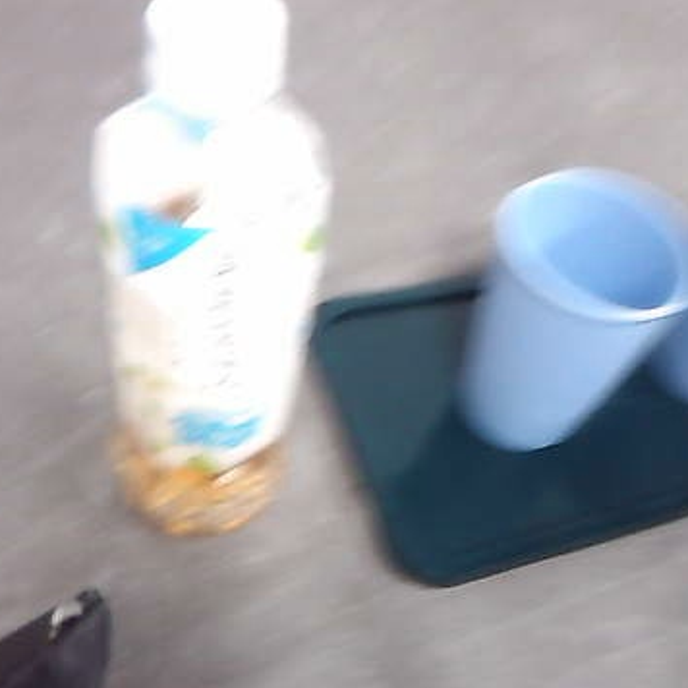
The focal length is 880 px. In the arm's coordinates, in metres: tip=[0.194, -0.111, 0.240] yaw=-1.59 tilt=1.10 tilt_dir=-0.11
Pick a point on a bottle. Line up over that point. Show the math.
Bottle: at (213, 184)
Where the gripper would land: below the image
Offset right in the image ≈ -0.049 m
Offset up in the image ≈ 0.135 m
Image right, in the arm's axes = (cos(yaw), sin(yaw)) = (cos(-1.59), sin(-1.59)) = (-0.019, -1.000)
Image up, in the arm's axes = (-sin(yaw), cos(yaw)) = (1.000, -0.019)
Move = offset right × image right + offset up × image up = -0.049 × (-0.019, -1.000) + 0.135 × (1.000, -0.019) = (0.136, 0.046) m
Target = tip + move = (0.194, -0.111) + (0.136, 0.046) = (0.330, -0.065) m
Length of the move = √(0.136² + 0.046²) = 0.144 m
Lined up before moving (within 0.02 m)? 0.144 ≥ 0.02, so no
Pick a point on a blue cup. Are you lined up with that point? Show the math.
Blue cup: at (603, 261)
Where the gripper would land: below the image
Offset right in the image ≈ 0.110 m
Offset up in the image ≈ 0.257 m
Image right, in the arm's axes = (cos(yaw), sin(yaw)) = (cos(-1.59), sin(-1.59)) = (-0.019, -1.000)
Image up, in the arm's axes = (-sin(yaw), cos(yaw)) = (1.000, -0.019)
Move = offset right × image right + offset up × image up = 0.110 × (-0.019, -1.000) + 0.257 × (1.000, -0.019) = (0.255, -0.115) m
Target = tip + move = (0.194, -0.111) + (0.255, -0.115) = (0.449, -0.226) m
Length of the move = √(0.255² + (-0.115)²) = 0.280 m
Lined up (within 0.02 m)? 0.280 ≥ 0.02, so no
